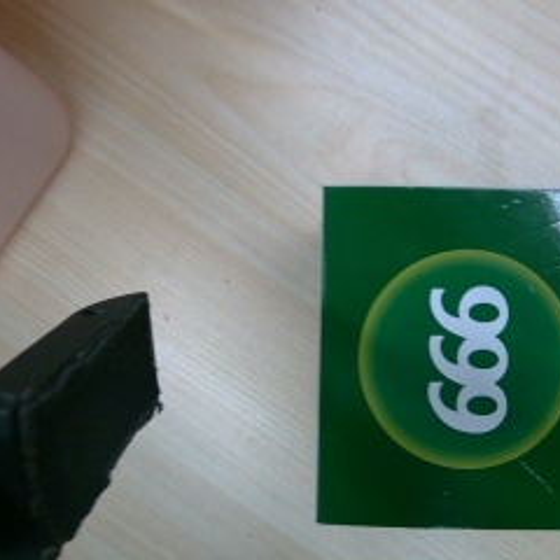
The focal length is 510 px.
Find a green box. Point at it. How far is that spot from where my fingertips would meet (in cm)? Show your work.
Where the fingertips would meet: pixel (379, 309), depth ~ 11.2 cm
Green box: pixel (472, 271), depth ~ 12.7 cm
Ahead = object depth - fingertip depth = 12.7 - 11.2 = 1.5 cm
Right of the fingertips ~ 2.4 cm
Down from the fingertips ~ -0.9 cm
Total distance = sqrt(ahead**2 + right**2 + down**2) = sqrt(1.5**2 + 2.4**2 + (-0.9)**2) = 3.0 cm
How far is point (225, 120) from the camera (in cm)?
20.3
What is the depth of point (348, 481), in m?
0.126
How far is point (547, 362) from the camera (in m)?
0.127
